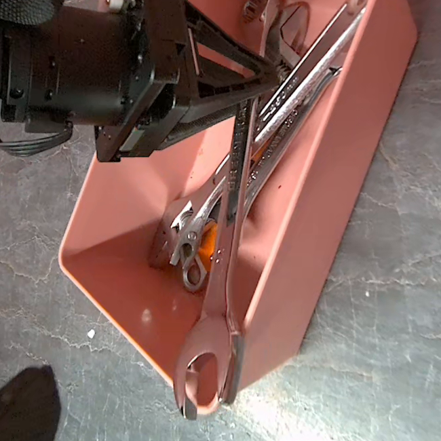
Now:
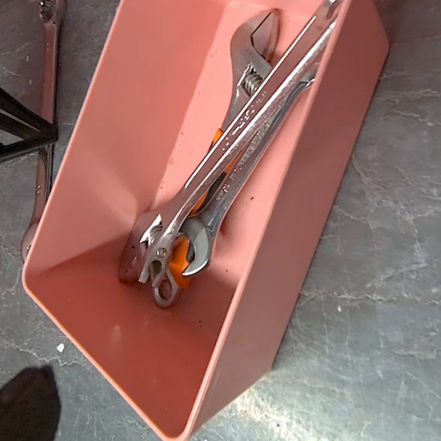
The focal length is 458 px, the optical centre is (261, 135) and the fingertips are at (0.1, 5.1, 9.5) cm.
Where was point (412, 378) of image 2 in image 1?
out of view
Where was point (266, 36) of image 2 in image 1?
[296, 28]
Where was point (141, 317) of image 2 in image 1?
[170, 302]
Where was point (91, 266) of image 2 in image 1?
[124, 251]
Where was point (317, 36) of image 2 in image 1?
[347, 23]
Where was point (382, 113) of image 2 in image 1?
[411, 101]
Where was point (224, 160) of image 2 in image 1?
[252, 148]
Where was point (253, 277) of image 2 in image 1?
[279, 262]
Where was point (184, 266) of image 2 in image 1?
[212, 251]
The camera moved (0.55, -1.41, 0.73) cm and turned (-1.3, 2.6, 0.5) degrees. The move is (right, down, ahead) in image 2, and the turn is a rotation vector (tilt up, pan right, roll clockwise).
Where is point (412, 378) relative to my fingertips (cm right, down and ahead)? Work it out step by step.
Same point in image 1: out of view, so can't triangulate
Depth ≈ 24.2 cm
Right of the camera ≈ 8.0 cm
Down from the camera ≈ 12.0 cm
Offset = (right, down, depth) - fingertips = (8.0, 12.0, 24.2) - (0.1, 5.1, 9.5) = (7.9, 6.9, 14.7) cm
If I closed now, would that point be between the fingertips? no
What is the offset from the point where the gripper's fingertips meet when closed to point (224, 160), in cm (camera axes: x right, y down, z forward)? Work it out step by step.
Same point in image 1: (252, 148)
Lens distortion: small
With the camera's turn undone = (252, 148) rotated by (1.3, -2.6, -0.5) degrees = (231, 138)
Parallax in y = 138 - 160 = -22 px
Pixels from centre = 138 - 135 = 3 px
Depth = (focal length × move down - pixels from centre × move ahead) / parallax = (458 × (-1.41) - 3 × 0.73) / (-22) = (-645.78 - 2.19) / (-22) = -647.97 / (-22) = 29.5 cm
Right of the camera = (x - centre x) × depth / focal length = (224 - 261) × 29.5 / 458 = -2.4 cm
Down from the camera = (y - centre y) × depth / focal length = (160 - 135) × 29.5 / 458 = 1.6 cm
Offset = (right, down, depth) - fingertips = (-2.4, 1.6, 29.5) - (0.1, 5.1, 9.5) = (-2.5, -3.5, 20.0) cm
If I closed now, would that point be between the fingertips? no
